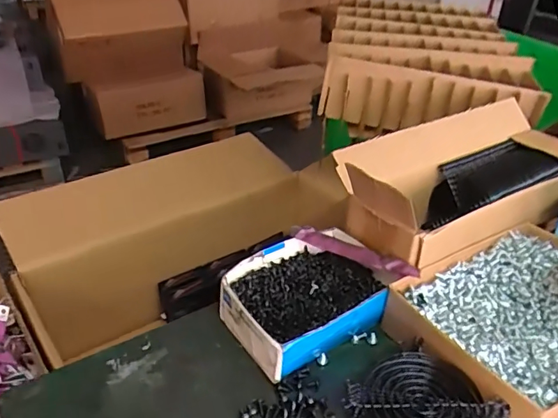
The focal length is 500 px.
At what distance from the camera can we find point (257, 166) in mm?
950

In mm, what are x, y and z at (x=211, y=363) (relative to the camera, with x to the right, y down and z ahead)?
(-62, 143, 450)

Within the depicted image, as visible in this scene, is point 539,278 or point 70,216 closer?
point 539,278

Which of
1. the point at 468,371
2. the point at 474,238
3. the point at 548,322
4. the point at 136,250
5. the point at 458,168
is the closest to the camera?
the point at 468,371

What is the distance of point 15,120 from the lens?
6.281 feet

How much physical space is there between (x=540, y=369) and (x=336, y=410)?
17.3cm

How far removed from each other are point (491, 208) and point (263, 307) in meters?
0.255

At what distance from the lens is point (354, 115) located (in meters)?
0.778

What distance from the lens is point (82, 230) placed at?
37.16 inches

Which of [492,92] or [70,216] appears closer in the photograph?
[492,92]

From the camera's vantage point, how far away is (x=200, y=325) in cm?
48.9

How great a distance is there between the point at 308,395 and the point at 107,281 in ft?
1.718

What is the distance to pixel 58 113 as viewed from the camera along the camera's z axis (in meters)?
1.912

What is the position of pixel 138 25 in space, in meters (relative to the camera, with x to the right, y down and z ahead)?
(-0.557, -0.724, 1.976)

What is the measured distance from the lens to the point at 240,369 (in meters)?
0.445

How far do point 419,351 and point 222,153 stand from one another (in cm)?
61.9

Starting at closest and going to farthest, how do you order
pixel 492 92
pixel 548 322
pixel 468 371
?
pixel 468 371 → pixel 548 322 → pixel 492 92

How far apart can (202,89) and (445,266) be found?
2.034m

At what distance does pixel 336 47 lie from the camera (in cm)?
79.0

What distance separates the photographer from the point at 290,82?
231.3cm

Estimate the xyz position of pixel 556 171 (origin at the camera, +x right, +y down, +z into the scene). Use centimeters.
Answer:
(31.8, -4.3, 58.9)

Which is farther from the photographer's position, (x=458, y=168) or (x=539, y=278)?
(x=458, y=168)

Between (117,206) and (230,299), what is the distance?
534 mm
